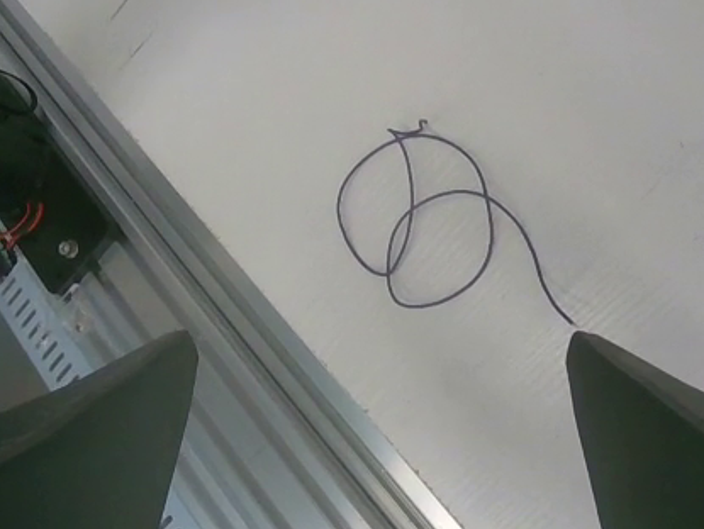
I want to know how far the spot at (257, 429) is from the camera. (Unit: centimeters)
About 40.6 cm from the camera.
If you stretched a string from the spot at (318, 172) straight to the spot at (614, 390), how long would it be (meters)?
Straight line: 0.318 m.
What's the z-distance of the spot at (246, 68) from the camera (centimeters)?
Looks like 45.5 cm.
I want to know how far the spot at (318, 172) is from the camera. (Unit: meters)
It's roughly 0.419 m from the lens.
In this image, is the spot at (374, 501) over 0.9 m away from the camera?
No
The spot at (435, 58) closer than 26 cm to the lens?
No
